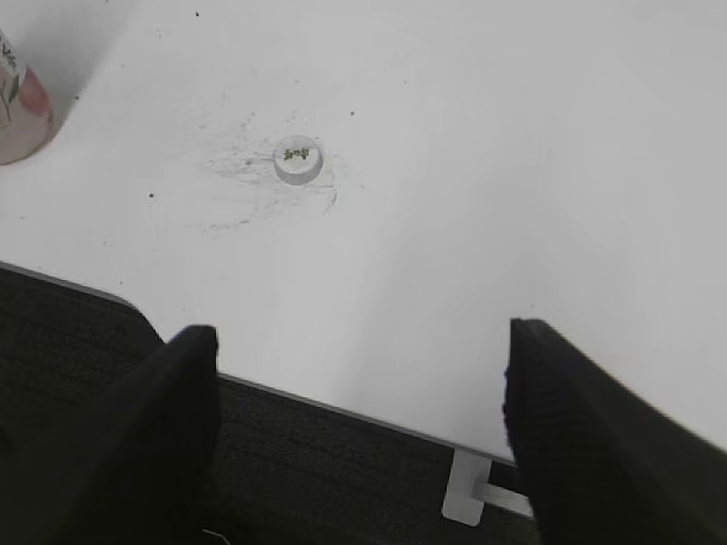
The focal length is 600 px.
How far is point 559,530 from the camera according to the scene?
0.097m

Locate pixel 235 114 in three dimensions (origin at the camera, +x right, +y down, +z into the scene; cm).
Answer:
(-8.6, -10.6, 40.1)

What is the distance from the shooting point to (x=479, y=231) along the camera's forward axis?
37.4 cm

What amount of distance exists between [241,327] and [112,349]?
2.957 feet

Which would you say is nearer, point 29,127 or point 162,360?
point 162,360

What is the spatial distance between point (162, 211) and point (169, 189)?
0.052 feet

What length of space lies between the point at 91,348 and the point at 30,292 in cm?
17.6

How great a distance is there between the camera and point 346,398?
1.094 ft

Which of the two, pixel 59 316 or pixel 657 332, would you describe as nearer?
pixel 657 332

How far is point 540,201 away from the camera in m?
0.383

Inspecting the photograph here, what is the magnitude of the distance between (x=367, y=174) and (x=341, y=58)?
0.096 metres

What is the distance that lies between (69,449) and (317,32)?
0.402 meters

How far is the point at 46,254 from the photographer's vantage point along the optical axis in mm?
360

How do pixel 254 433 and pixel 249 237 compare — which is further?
pixel 254 433

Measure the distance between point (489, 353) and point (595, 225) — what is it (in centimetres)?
11.1

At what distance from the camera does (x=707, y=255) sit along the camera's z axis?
0.372 m

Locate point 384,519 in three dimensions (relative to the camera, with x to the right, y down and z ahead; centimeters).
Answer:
(3.6, 41.5, 104.6)

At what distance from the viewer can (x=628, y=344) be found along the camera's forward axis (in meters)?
0.350

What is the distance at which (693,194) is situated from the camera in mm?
388

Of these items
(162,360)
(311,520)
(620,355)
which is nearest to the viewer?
(162,360)

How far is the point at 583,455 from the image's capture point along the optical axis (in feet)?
0.280

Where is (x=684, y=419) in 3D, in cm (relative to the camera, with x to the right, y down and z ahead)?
(17.5, 8.0, 33.5)

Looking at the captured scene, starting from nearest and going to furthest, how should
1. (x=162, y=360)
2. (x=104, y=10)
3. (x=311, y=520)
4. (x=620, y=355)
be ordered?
1. (x=162, y=360)
2. (x=620, y=355)
3. (x=104, y=10)
4. (x=311, y=520)
